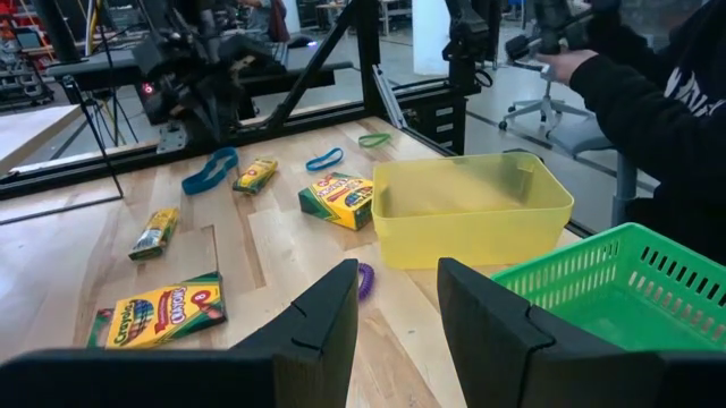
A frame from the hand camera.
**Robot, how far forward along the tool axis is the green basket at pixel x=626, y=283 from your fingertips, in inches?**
About 7.0 in, forward only.

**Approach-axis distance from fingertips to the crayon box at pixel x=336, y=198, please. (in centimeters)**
33.8 cm in the pointing direction.

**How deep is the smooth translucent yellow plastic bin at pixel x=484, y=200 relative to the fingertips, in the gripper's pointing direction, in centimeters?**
Close to 33.7 cm.

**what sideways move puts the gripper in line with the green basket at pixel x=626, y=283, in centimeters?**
For the green basket at pixel x=626, y=283: 21.5 cm right.

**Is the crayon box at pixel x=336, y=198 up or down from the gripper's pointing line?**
For pointing at the crayon box at pixel x=336, y=198, the required vertical shift in the gripper's own frame is down.

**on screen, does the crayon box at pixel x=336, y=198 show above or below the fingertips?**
The crayon box at pixel x=336, y=198 appears above the fingertips in the picture.

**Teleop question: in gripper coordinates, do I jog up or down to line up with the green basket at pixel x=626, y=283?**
To aim directly at the green basket at pixel x=626, y=283, the end effector must shift, in its own frame, down.

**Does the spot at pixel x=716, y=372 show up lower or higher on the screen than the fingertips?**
In the picture, the spot at pixel x=716, y=372 appears lower than the fingertips.

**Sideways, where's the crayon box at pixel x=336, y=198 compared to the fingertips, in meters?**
Maybe 0.048 m left.

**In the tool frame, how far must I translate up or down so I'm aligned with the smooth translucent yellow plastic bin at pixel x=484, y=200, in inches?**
The TCP, moving up or down in the end effector's frame to center on the smooth translucent yellow plastic bin at pixel x=484, y=200, needs to go 3.6 in down.

